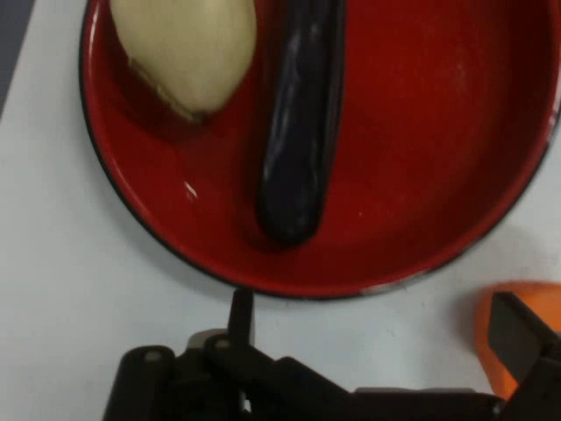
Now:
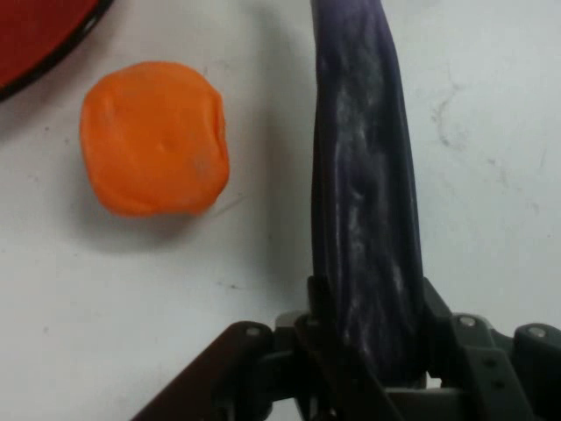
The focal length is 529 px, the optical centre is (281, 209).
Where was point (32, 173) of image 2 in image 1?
[405, 324]
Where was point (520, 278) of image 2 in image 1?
out of view
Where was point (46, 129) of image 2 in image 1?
[421, 288]
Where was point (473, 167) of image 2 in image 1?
out of view
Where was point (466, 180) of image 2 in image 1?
out of view
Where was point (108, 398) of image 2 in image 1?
out of view
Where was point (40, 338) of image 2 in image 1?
out of view
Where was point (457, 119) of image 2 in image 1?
out of view
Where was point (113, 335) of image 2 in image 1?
out of view
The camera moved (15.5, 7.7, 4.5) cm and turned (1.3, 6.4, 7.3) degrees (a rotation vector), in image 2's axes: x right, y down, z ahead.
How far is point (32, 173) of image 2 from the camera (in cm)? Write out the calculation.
Same point in image 1: (405, 324)
Lens distortion: small
Corrected for the turn = (405, 324) rotated by (-1.3, -6.4, -7.3) degrees = (359, 321)
Parallax in x = 359 - 32 = 327 px
Pixels from centre = 359 - 281 = 78 px
Depth = (focal length * move right - pixels from centre * move ahead) / parallax = (529 * 15.5 - 78 * 4.5) / 327 = (8199.5 - 351) / 327 = 7848.5 / 327 = 24.0 cm
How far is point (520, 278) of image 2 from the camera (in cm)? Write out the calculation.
Same point in image 1: out of view, so can't triangulate
Depth by eye ~ 25.0 cm
